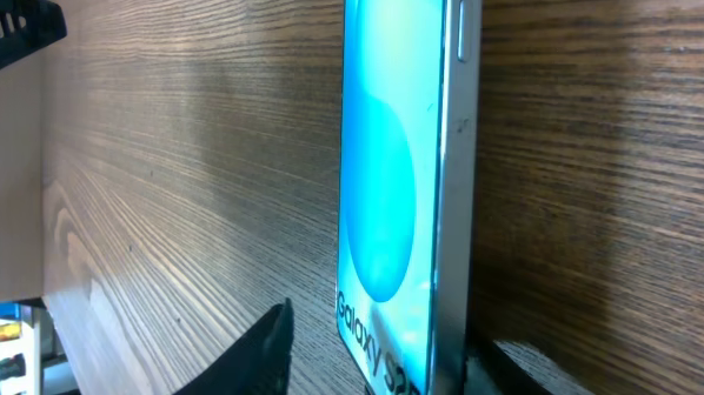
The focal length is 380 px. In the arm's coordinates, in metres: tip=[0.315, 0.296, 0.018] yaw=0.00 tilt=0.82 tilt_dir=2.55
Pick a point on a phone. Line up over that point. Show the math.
Phone: at (412, 12)
Where the gripper would land: (365, 322)
Gap right in the picture ≈ 0.017 m
Gap up in the picture ≈ 0.071 m
Picture right, in the arm's axes = (cos(yaw), sin(yaw)) = (cos(0.00), sin(0.00)) = (1.000, 0.000)
Picture up, in the arm's axes = (-sin(yaw), cos(yaw)) = (0.000, 1.000)
Move = gap right · picture right + gap up · picture up = 0.017 · (1.000, 0.000) + 0.071 · (0.000, 1.000) = (0.017, 0.071) m
New position = tip + move = (0.315, 0.296) + (0.017, 0.071) = (0.332, 0.367) m
Length of the move = √(0.017² + 0.071²) = 0.073 m
Lined up to begin with (within 0.02 m)? 0.073 ≥ 0.02, so no
